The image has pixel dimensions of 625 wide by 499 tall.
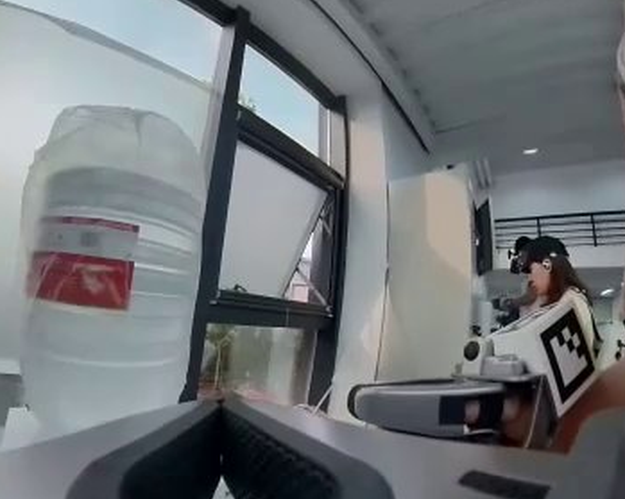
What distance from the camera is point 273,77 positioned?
149.0 cm

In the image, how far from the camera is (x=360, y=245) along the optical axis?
162.8 cm

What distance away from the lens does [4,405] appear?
1.154 feet

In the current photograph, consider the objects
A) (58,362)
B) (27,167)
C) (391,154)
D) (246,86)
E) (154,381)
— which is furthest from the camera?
(391,154)

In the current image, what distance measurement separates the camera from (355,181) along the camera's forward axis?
5.736ft

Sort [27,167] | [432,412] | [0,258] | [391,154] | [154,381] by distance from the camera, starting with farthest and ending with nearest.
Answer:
[391,154], [27,167], [0,258], [154,381], [432,412]

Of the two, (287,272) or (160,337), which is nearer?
(160,337)

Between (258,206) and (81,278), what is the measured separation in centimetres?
109.8

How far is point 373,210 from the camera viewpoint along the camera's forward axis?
1634 millimetres

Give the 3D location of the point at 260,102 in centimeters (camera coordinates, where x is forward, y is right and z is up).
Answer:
(135.8, -23.7, 79.1)

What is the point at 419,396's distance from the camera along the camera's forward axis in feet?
0.550

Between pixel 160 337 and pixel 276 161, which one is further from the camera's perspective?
pixel 276 161

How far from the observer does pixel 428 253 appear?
140.0cm

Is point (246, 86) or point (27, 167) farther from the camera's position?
point (246, 86)

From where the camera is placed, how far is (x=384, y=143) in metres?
1.686

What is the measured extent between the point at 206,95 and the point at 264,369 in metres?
1.387

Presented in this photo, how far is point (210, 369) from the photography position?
109.9 centimetres

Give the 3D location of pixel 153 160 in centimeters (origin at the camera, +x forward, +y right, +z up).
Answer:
(27.0, -17.7, 11.0)

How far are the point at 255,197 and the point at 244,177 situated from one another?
0.357 feet

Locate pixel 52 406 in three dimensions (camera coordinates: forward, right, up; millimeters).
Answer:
(177, -275, -180)

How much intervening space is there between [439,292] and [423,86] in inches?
71.01

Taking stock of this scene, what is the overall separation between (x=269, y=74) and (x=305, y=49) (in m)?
0.292

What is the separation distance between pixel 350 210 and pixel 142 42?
139.5 cm
